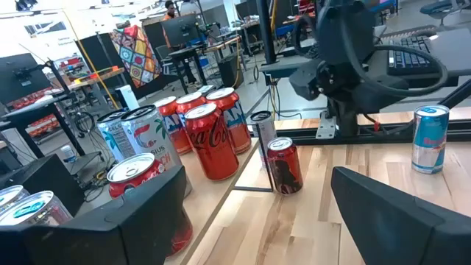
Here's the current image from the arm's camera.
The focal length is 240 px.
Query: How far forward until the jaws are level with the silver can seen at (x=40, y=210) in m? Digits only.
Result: 0.081
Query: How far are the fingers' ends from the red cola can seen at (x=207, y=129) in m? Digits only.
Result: 0.269
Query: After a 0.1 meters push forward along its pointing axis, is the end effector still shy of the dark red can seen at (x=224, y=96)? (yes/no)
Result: yes
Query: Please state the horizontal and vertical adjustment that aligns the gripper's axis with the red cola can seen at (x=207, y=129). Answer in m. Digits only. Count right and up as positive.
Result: (-0.058, -0.063)
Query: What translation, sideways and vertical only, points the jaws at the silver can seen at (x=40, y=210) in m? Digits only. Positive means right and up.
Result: (-0.190, -0.082)
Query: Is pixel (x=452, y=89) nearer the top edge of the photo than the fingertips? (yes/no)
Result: yes
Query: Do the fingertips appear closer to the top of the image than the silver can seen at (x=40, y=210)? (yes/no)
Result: yes
